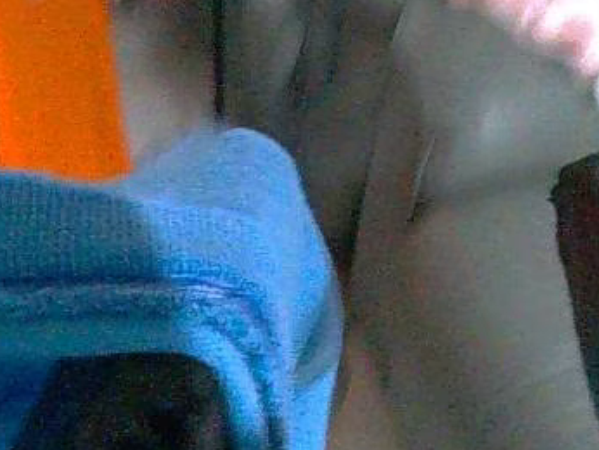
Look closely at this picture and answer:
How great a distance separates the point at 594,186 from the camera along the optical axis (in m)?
0.084

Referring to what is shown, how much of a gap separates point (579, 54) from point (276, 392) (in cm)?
71.1

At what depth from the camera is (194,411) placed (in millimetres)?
64

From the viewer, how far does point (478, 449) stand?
0.650 metres

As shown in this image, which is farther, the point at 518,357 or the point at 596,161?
the point at 518,357

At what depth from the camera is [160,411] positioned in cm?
6.3

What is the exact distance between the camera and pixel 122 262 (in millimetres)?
70

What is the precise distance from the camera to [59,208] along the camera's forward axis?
0.070 metres

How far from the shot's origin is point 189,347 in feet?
0.217

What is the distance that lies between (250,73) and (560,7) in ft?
1.690

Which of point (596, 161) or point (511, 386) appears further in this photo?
point (511, 386)

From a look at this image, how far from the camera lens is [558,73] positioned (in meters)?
0.698

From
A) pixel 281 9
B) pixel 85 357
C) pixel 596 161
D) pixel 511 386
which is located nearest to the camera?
pixel 85 357

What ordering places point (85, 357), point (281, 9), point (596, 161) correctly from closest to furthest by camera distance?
point (85, 357) < point (596, 161) < point (281, 9)

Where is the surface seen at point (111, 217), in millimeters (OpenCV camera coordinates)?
(-18, -1, 70)

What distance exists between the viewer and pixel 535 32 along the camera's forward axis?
702 millimetres

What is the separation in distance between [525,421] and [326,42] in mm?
559

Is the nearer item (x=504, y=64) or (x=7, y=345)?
(x=7, y=345)

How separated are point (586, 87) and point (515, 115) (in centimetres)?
9.6

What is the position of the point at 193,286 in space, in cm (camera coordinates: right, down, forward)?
(-1.0, 0.6, 6.9)

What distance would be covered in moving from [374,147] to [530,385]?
0.354 meters

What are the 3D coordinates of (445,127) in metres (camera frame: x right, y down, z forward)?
(0.145, -0.097, 0.680)
